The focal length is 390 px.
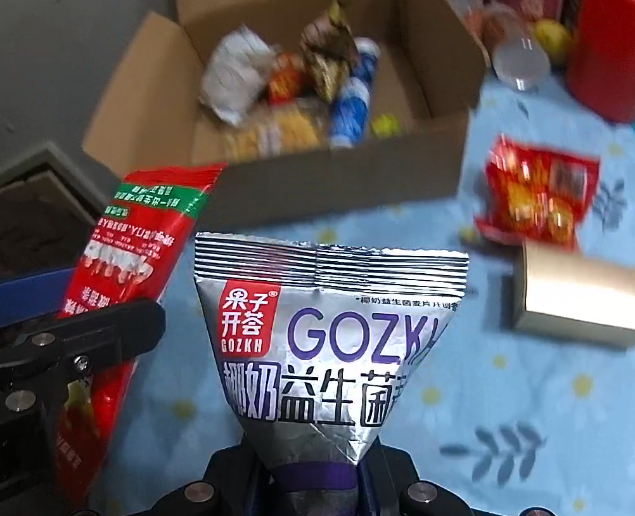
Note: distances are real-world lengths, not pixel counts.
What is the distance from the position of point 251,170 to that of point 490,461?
23.1 cm

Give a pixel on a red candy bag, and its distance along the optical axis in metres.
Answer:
(538, 195), 0.246 metres

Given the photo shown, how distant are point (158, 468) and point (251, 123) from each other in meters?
0.305

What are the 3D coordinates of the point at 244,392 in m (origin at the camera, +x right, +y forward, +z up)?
(-0.016, 0.080, -0.029)

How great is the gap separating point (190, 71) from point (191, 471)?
382 mm

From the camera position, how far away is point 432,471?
0.642 ft

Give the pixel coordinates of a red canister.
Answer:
[623,40]

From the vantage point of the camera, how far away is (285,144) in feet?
0.985

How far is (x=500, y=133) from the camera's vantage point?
12.26 inches

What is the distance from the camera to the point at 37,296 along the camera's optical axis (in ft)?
0.406

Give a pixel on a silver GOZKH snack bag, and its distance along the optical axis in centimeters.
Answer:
(329, 344), 8.3 centimeters

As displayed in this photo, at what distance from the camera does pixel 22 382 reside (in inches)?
2.64

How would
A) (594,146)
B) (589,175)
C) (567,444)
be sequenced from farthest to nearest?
(594,146) > (589,175) > (567,444)

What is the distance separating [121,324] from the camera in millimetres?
107

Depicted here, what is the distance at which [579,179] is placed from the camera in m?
0.230

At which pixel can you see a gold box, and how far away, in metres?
(585, 296), 0.193 metres

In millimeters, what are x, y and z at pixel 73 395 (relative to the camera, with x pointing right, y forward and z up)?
(-86, 111, -45)

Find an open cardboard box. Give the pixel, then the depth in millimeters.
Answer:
(338, 179), 255 millimeters

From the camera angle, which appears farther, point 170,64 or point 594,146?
point 170,64

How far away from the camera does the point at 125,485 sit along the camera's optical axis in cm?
21.6

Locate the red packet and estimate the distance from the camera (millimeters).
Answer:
(129, 255), 127 millimeters

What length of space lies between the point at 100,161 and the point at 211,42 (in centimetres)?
23.4

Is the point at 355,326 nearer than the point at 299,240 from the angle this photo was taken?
Yes
